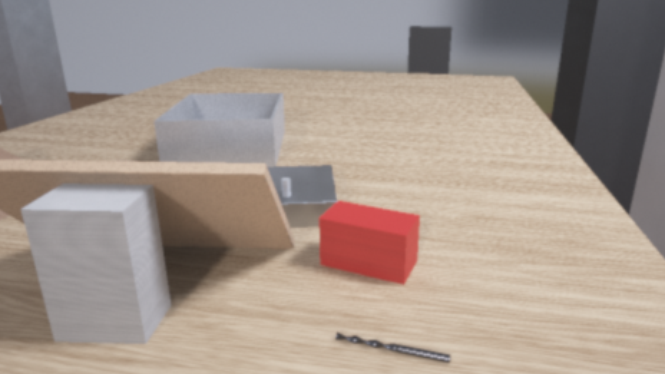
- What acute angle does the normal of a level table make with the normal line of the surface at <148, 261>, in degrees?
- around 90 deg
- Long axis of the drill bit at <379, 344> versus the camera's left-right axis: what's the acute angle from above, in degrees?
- around 19 deg
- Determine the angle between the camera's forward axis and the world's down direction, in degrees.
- around 67 deg
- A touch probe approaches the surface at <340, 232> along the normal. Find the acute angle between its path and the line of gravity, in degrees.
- around 90 deg
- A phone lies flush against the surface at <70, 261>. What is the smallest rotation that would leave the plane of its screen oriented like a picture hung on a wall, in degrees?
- around 0 deg
